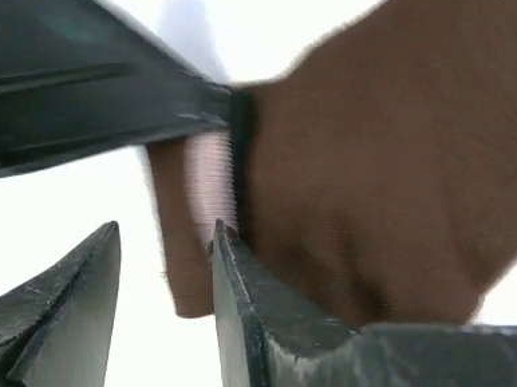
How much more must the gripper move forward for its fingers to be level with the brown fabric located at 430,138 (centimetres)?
The brown fabric located at 430,138 is 2.3 cm ahead.
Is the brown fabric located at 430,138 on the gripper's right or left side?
It's right for the brown fabric located at 430,138.
